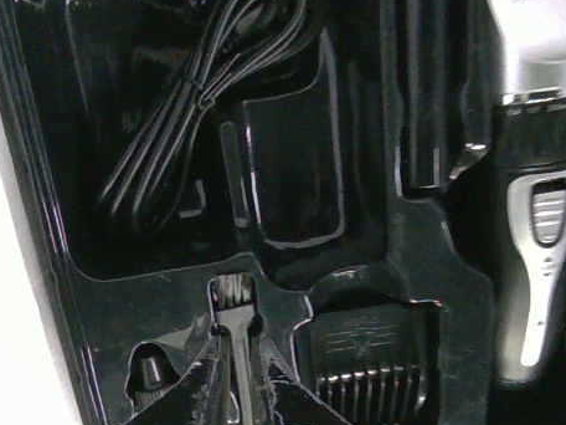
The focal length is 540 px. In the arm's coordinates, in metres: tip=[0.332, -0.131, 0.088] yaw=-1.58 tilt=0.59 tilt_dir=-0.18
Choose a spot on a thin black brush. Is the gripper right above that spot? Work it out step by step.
Thin black brush: pixel (235, 305)
Where the gripper would land: (230, 319)
Error right in the image ~ 0.002 m
Error up in the image ~ 0.005 m
Image right, in the arm's axes = (cos(yaw), sin(yaw)) = (cos(-1.58), sin(-1.58)) = (-0.009, -1.000)
Image up, in the arm's axes = (-sin(yaw), cos(yaw)) = (1.000, -0.009)
Move = error right * image right + error up * image up = 0.002 * (-0.009, -1.000) + 0.005 * (1.000, -0.009) = (0.005, -0.002) m
New position = tip + move = (0.332, -0.131) + (0.005, -0.002) = (0.337, -0.133) m
Length of the move = sqrt(0.005**2 + (-0.002)**2) = 0.005 m
Lined up (within 0.02 m)? 0.005 < 0.02, so yes
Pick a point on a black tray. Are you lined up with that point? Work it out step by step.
Black tray: pixel (31, 208)
Where the gripper would land: (230, 319)
Error right in the image ~ -0.056 m
Error up in the image ~ 0.038 m
Image right, in the arm's axes = (cos(yaw), sin(yaw)) = (cos(-1.58), sin(-1.58)) = (-0.009, -1.000)
Image up, in the arm's axes = (-sin(yaw), cos(yaw)) = (1.000, -0.009)
Move = error right * image right + error up * image up = -0.056 * (-0.009, -1.000) + 0.038 * (1.000, -0.009) = (0.039, 0.056) m
New position = tip + move = (0.332, -0.131) + (0.039, 0.056) = (0.371, -0.075) m
Length of the move = sqrt(0.039**2 + 0.056**2) = 0.068 m
Lined up (within 0.02 m)? 0.068 >= 0.02, so no
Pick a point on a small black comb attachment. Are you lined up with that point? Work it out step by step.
Small black comb attachment: pixel (369, 357)
Where the gripper would land: (230, 319)
Error right in the image ~ 0.051 m
Error up in the image ~ -0.020 m
Image right, in the arm's axes = (cos(yaw), sin(yaw)) = (cos(-1.58), sin(-1.58)) = (-0.009, -1.000)
Image up, in the arm's axes = (-sin(yaw), cos(yaw)) = (1.000, -0.009)
Move = error right * image right + error up * image up = 0.051 * (-0.009, -1.000) + (-0.020) * (1.000, -0.009) = (-0.020, -0.051) m
New position = tip + move = (0.332, -0.131) + (-0.020, -0.051) = (0.312, -0.182) m
Length of the move = sqrt((-0.020)**2 + (-0.051)**2) = 0.055 m
Lined up (within 0.02 m)? 0.055 >= 0.02, so no
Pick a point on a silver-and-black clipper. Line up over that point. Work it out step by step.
Silver-and-black clipper: pixel (544, 195)
Where the gripper would land: (230, 319)
Error right in the image ~ 0.106 m
Error up in the image ~ 0.038 m
Image right, in the arm's axes = (cos(yaw), sin(yaw)) = (cos(-1.58), sin(-1.58)) = (-0.009, -1.000)
Image up, in the arm's axes = (-sin(yaw), cos(yaw)) = (1.000, -0.009)
Move = error right * image right + error up * image up = 0.106 * (-0.009, -1.000) + 0.038 * (1.000, -0.009) = (0.037, -0.106) m
New position = tip + move = (0.332, -0.131) + (0.037, -0.106) = (0.369, -0.237) m
Length of the move = sqrt(0.037**2 + (-0.106)**2) = 0.112 m
Lined up to begin with (within 0.02 m)? 0.112 >= 0.02, so no
